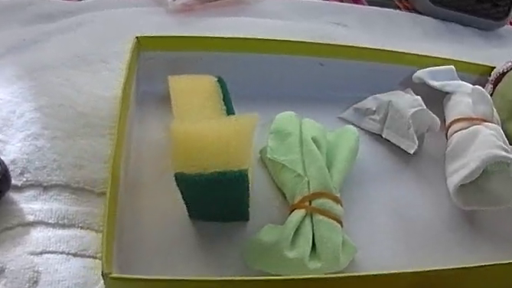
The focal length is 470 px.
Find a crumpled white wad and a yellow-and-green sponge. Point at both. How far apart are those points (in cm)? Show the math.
Crumpled white wad: pixel (394, 118), depth ≈ 24.4 cm
Yellow-and-green sponge: pixel (210, 145), depth ≈ 17.9 cm
Gap in the image plane ≈ 9.0 cm
Depth gap = 24.4 − 17.9 = 6.5 cm
Straight-line distance = √(gap in the image plane² + depth gap²) = √(9.0² + 6.5²) = 11.1 cm
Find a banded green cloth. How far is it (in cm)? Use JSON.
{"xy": [306, 198], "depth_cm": 19.7}
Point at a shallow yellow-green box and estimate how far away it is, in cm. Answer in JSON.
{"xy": [161, 283], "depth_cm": 14.6}
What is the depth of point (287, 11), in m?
0.368
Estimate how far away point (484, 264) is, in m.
0.172
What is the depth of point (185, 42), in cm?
24.4
